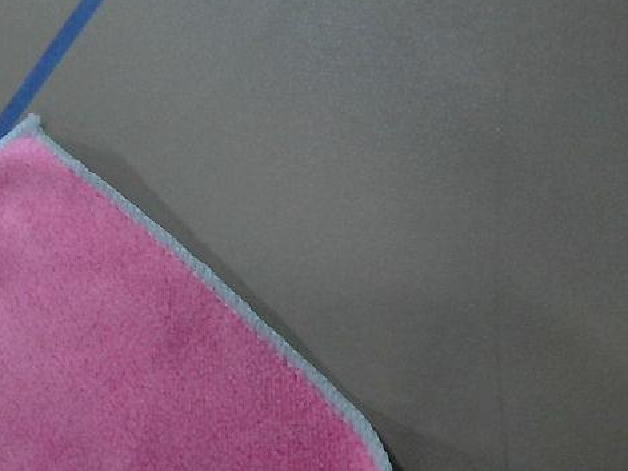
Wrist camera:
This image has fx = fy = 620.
Input: Give the depth of the surface at (563,350) relative to the camera. Answer in a sentence.
Output: The camera's distance to the surface at (563,350) comes out to 17.6 centimetres.
Input: Need depth of the towel at (112,414) from the camera. Answer in a sentence.
Output: The depth of the towel at (112,414) is 22.4 centimetres.
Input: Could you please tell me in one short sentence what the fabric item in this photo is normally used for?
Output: It is normally used for wiping or drying things.
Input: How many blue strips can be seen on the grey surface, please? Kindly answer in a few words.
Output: One blue strip.
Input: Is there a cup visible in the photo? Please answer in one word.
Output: No
